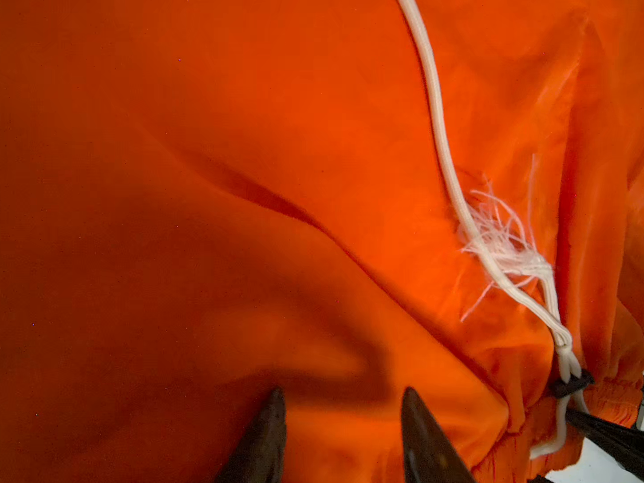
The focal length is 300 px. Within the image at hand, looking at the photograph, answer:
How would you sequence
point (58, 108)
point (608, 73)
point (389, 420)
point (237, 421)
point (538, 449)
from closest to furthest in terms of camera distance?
1. point (58, 108)
2. point (237, 421)
3. point (389, 420)
4. point (608, 73)
5. point (538, 449)

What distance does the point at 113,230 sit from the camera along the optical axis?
7.1 centimetres

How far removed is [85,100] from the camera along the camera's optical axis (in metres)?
0.065

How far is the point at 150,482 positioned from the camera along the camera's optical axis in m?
0.080

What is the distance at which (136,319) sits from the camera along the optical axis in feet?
0.246

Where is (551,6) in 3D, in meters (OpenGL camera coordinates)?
(0.107, 0.103, -0.129)

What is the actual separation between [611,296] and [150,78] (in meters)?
0.257

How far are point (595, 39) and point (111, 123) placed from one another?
0.756 ft

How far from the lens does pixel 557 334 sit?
6.47 inches

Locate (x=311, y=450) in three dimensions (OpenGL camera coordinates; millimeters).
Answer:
(-3, -63, -99)

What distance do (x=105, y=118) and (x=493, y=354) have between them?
172 mm

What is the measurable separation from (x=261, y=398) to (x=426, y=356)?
64 mm

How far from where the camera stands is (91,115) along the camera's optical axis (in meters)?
0.066

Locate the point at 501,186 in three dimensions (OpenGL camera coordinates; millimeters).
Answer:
(80, 23, -127)

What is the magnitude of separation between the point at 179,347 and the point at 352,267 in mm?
54

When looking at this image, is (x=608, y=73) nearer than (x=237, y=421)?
No

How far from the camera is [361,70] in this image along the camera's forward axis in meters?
0.094

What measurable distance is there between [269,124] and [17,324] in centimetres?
6.9

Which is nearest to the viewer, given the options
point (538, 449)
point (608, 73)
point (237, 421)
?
point (237, 421)

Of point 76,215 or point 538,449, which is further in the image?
point 538,449

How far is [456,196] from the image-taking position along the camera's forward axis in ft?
0.372

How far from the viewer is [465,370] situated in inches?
5.11

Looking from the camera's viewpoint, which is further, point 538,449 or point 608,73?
point 538,449
